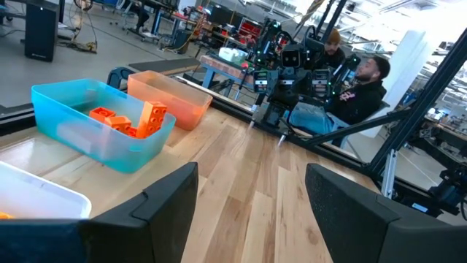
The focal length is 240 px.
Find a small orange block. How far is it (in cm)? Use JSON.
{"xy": [119, 123], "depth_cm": 34.2}
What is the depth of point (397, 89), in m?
3.687
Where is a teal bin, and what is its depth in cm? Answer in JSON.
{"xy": [106, 147], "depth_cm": 33.4}
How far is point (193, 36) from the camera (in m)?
4.514
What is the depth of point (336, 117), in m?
2.191
